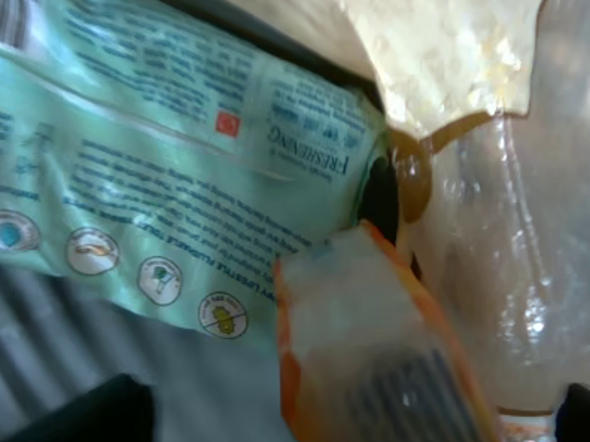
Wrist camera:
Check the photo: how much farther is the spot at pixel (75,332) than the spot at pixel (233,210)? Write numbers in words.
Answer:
Three centimetres
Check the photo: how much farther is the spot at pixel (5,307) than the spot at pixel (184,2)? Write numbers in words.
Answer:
Three centimetres
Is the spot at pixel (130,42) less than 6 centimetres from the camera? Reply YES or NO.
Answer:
NO
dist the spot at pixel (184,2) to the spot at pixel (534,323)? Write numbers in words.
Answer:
Eleven centimetres
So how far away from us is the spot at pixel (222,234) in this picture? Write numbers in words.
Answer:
Twelve centimetres
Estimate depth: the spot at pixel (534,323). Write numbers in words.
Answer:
Eleven centimetres
